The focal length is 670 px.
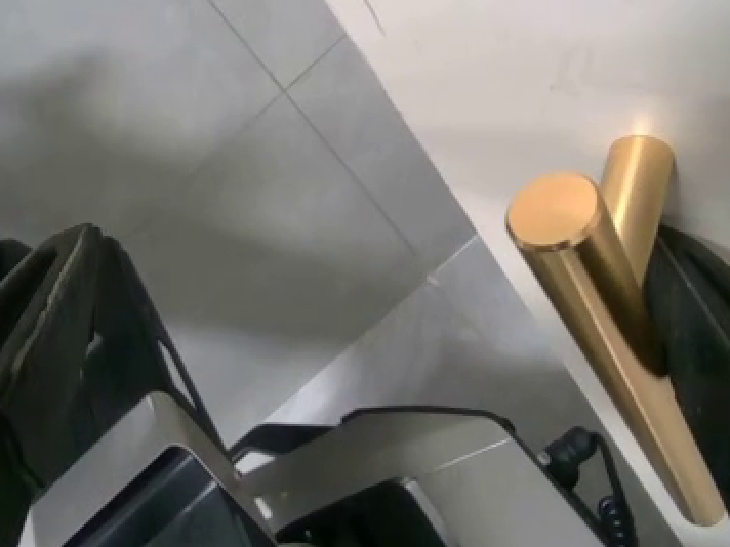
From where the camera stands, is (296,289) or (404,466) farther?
(296,289)

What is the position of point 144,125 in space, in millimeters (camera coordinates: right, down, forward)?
(-222, -148, 658)

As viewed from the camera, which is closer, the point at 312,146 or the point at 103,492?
the point at 103,492

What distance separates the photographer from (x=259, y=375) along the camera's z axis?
971mm

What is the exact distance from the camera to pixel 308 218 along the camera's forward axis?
0.815 metres

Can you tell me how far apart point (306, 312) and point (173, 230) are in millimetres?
235

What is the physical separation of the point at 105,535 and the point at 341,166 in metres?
0.499

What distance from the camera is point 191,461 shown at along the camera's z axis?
1.305 ft

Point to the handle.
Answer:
(616, 324)

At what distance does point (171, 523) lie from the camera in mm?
397

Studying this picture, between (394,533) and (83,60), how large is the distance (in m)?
0.499

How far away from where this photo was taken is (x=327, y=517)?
60.1 cm

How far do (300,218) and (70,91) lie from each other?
0.987ft

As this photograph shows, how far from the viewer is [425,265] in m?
0.942

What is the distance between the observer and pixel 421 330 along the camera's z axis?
3.060ft

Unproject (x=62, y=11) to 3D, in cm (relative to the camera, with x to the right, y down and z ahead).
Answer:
(-26.2, -22.7, 55.9)

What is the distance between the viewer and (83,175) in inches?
26.31

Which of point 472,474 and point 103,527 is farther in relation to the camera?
point 472,474
